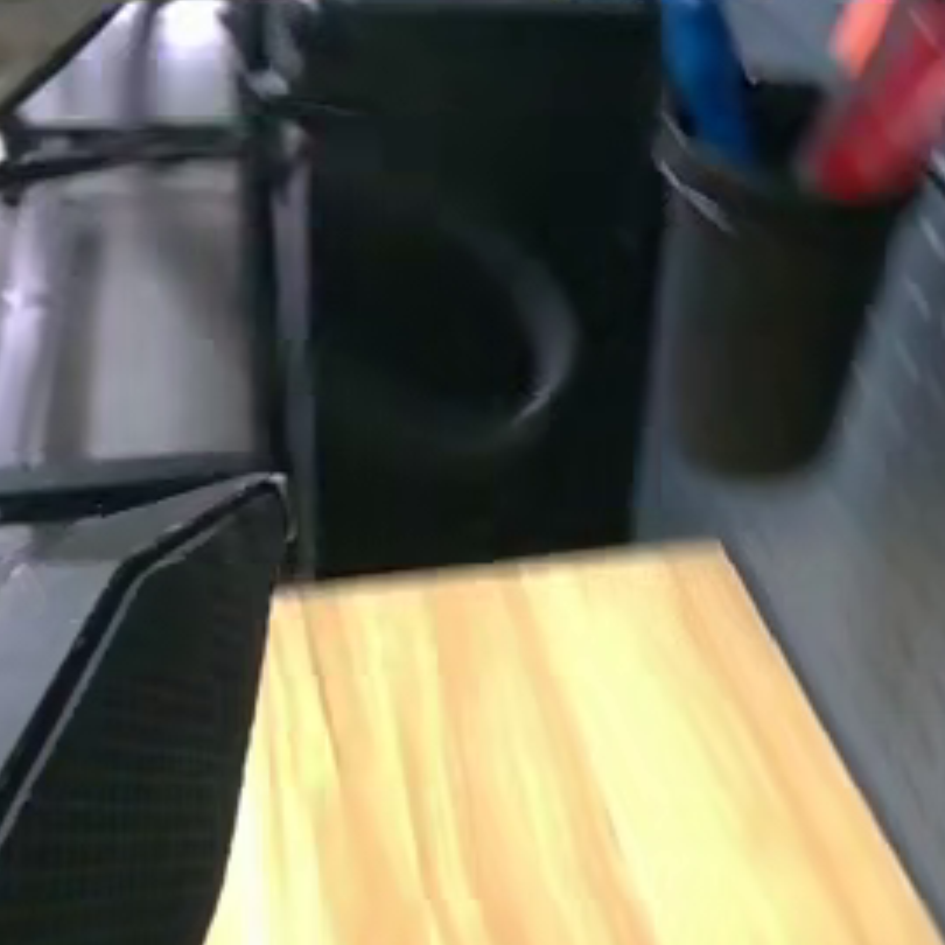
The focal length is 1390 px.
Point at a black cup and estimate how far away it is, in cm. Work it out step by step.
Location: (775, 264)
Edges: (665, 280), (882, 276)
Size in pixels = √((882 − 665)² + (280 − 276)²) = 217 px
True size ≈ 6.4 cm
Distance from the camera = focal length × true size ÷ size in pixels = 1390 × 6.4 ÷ 217 = 41.0 cm
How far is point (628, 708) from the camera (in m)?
0.571
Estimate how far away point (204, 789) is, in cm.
8.7
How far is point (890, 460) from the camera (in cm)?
49.6
